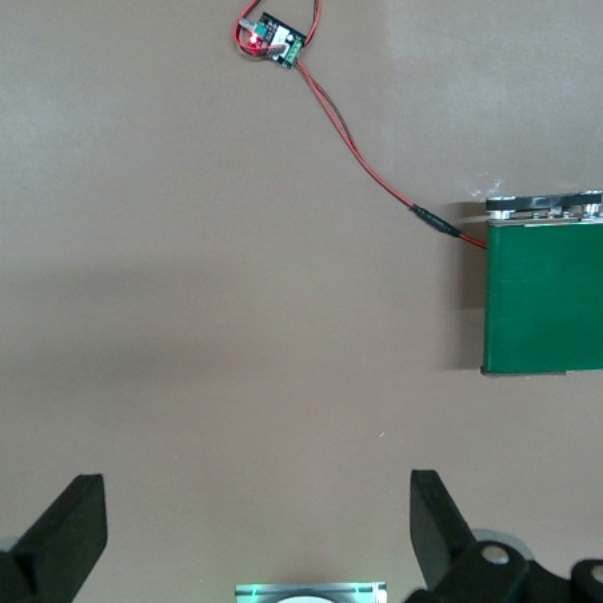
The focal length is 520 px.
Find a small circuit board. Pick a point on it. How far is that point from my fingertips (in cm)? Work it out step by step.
Where the fingertips would meet: pixel (261, 484), depth ≈ 16.4 cm
Small circuit board: pixel (276, 32), depth ≈ 50.4 cm
Ahead = object depth - fingertip depth = 50.4 - 16.4 = 34.0 cm
Right of the fingertips ≈ -0.6 cm
Down from the fingertips ≈ -31.3 cm
Distance = √(ahead² + right² + down²) = √(34.0² + (-0.6)² + (-31.3)²) = 46.2 cm
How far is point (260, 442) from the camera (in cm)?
61.9
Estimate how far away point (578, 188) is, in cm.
54.4
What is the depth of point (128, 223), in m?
0.56
